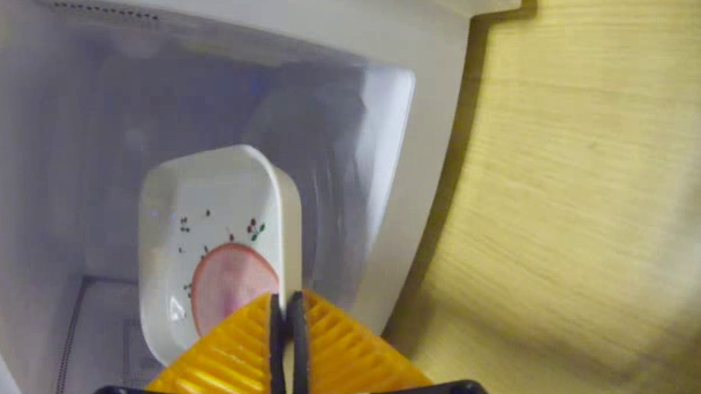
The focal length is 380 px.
Query: At what distance from the camera does the microwave seen at (x=224, y=16) appear?
A) 0.11 meters
B) 0.22 meters
Result: A
Query: Which is the far one, the surface at (x=215, y=274) or the surface at (x=467, y=386)?
A) the surface at (x=215, y=274)
B) the surface at (x=467, y=386)
Result: A
Query: how far is the dish seen at (x=218, y=244) from the microwave seen at (x=224, y=16) in real life
A) 0.13 meters
B) 0.06 meters
C) 0.04 meters
D) 0.09 meters
Result: A
Query: The surface at (x=512, y=42) is how far from the camera?
A) 0.15 meters
B) 0.23 meters
Result: A
Query: 0.13 meters — is the dish seen at (x=218, y=244) closer than that to the camera?
A) No
B) Yes
Result: A
Query: Which is the closer of the two, the surface at (x=487, y=269) or the surface at (x=412, y=270)?
A) the surface at (x=412, y=270)
B) the surface at (x=487, y=269)
Result: B
